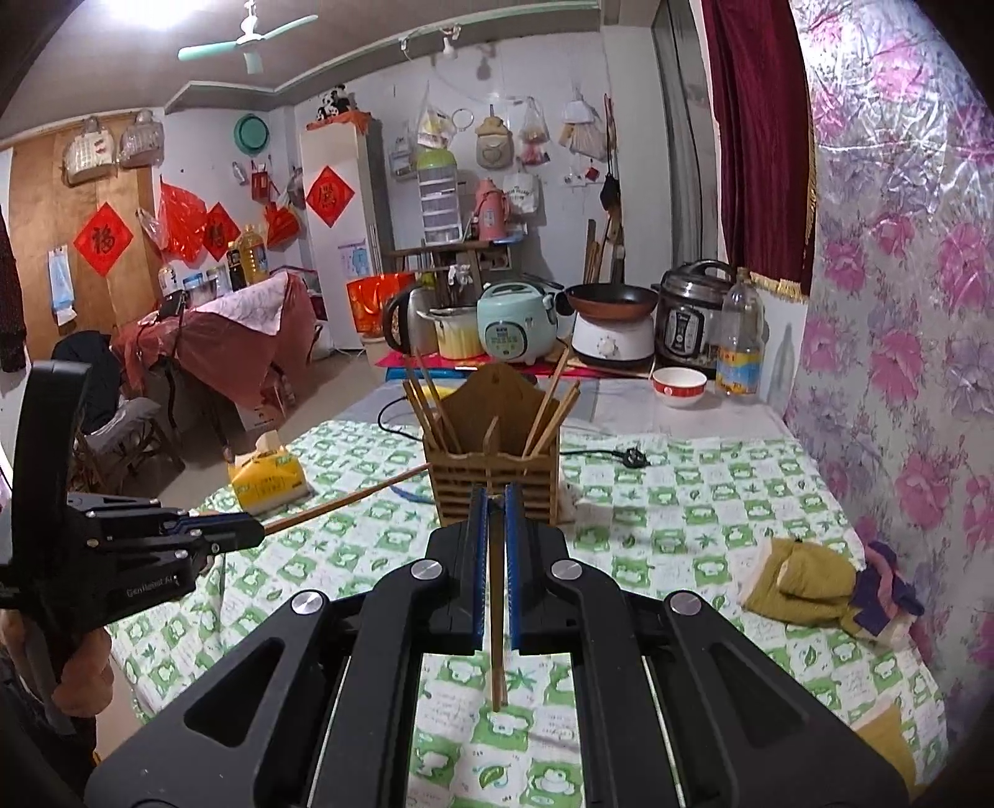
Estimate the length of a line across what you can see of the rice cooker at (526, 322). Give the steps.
True size ≈ 21.2 cm
Edge pixels: (477, 322), (556, 322)
Size in pixels = 556 - 477 = 79 px
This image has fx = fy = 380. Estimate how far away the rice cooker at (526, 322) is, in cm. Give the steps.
Distance from the camera = focal length * true size / size in pixels = 380 * 21.2 / 79 = 102.0 cm
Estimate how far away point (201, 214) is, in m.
1.709
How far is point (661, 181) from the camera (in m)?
1.838
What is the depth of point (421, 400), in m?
0.401
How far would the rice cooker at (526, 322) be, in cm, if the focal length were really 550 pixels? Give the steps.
Distance from the camera = focal length * true size / size in pixels = 550 * 21.2 / 79 = 147.6 cm
